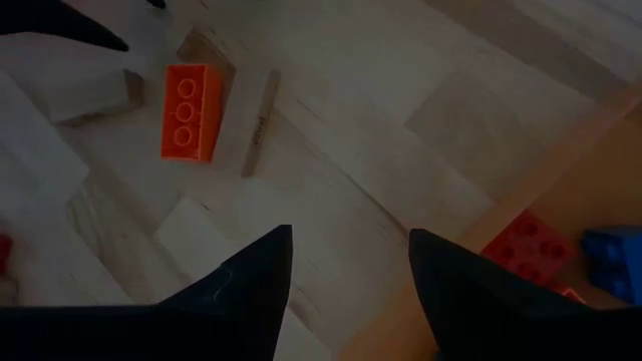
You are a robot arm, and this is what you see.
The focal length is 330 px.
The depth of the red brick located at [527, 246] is 16.4cm.
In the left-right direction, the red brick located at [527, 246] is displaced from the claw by 9.3cm right.
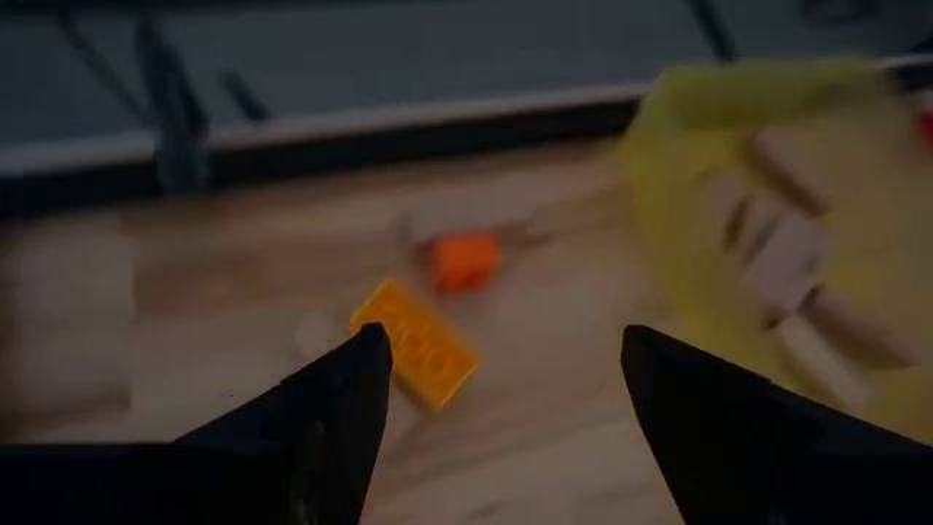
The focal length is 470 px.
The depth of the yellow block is 24.1cm.
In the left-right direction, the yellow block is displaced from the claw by 3.9cm left.
